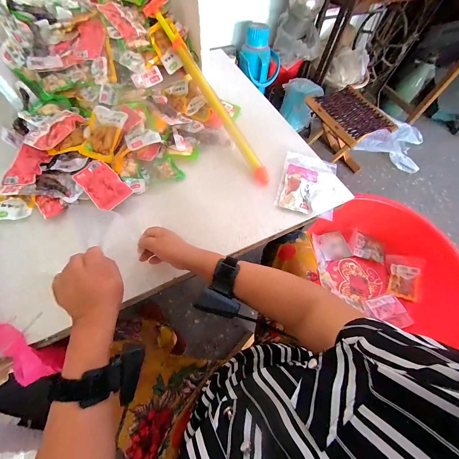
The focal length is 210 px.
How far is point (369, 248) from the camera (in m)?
0.958
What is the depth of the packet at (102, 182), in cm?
48.2
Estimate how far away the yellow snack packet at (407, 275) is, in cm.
91.2
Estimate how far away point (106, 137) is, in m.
0.515
